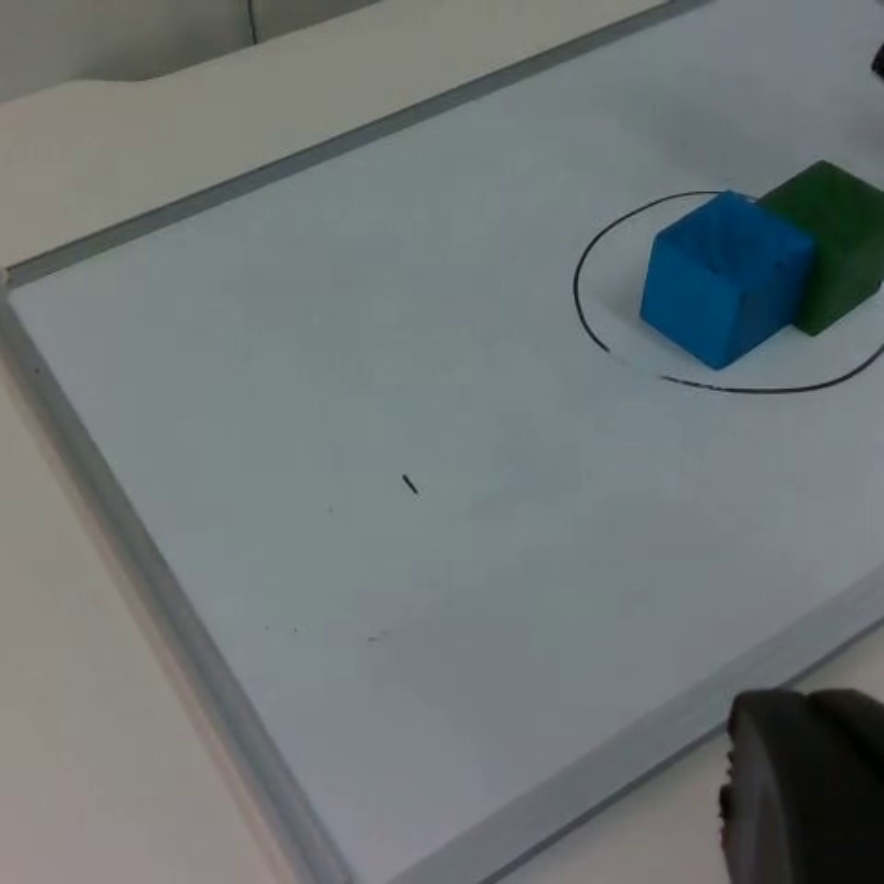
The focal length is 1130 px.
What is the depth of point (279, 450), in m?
0.505
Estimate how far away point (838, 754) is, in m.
0.100
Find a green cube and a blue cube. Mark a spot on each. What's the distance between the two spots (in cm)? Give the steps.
Green cube: at (855, 221), depth ≈ 50.2 cm
Blue cube: at (732, 266), depth ≈ 48.7 cm
Gap across the image ≈ 6.3 cm
Depth gap = 50.2 - 48.7 = 1.5 cm
Straight-line distance = sqrt(gap across the image^2 + depth gap^2) = sqrt(6.3^2 + 1.5^2) = 6.5 cm
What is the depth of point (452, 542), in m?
0.467
